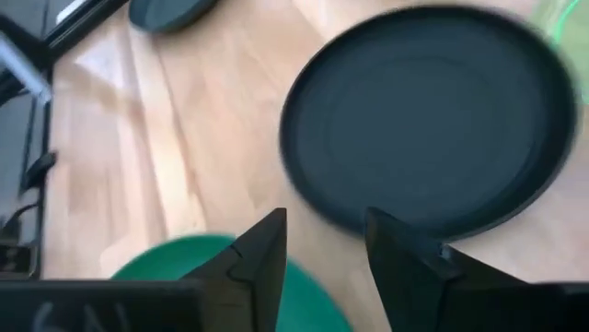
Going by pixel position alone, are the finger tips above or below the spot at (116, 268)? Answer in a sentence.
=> The finger tips appear above the spot at (116, 268) in the photo.
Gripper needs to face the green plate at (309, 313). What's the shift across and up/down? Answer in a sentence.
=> For a straight-on approach to the green plate at (309, 313), shift the end effector 0.2 cm left and 9.3 cm down.
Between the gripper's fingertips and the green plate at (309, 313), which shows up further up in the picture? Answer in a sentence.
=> In the picture, the gripper's fingertips appear further up.
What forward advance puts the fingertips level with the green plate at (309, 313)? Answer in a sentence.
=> The gripper's remaining advance to be level with the green plate at (309, 313) is 4.6 cm.
